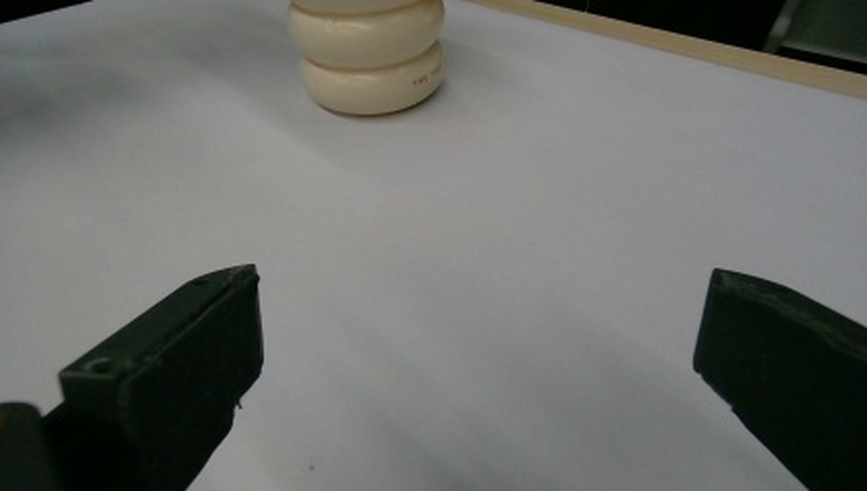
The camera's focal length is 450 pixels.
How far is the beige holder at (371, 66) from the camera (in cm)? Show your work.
Real size ≈ 8.9 cm
Edges: (305, 57), (442, 57)
Apparent size = 442 − 305 = 137 px
Distance from the camera = focal length × real size / apparent size = 450 × 8.9 / 137 = 29.2 cm
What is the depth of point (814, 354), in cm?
6.4
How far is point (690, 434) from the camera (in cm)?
14.8
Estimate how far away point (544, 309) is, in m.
0.19
